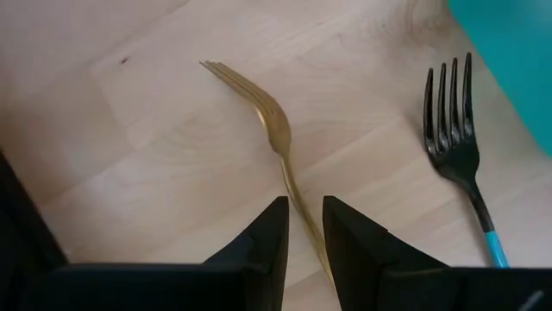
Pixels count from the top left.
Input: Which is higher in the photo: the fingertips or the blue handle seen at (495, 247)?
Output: In the photo, the fingertips appear higher than the blue handle seen at (495, 247).
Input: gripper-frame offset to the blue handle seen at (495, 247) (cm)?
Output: It's 9.5 cm to the right, 3.1 cm down and 1.5 cm forward in the gripper's frame.
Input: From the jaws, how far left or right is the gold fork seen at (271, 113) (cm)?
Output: Maybe 1.4 cm to the left.
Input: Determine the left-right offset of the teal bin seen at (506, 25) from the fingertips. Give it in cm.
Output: From here, 9.4 cm to the right.
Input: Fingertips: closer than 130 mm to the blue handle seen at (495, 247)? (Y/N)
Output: Y
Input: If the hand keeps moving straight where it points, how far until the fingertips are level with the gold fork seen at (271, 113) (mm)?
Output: Something like 38 mm.
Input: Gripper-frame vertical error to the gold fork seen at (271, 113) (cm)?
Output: In the gripper's frame, the vertical correction needed to align with the gold fork seen at (271, 113) is 2.9 cm up.
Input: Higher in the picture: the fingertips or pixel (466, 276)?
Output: The fingertips are higher in the picture.
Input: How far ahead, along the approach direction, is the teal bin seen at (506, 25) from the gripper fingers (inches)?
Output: About 1.7 in.
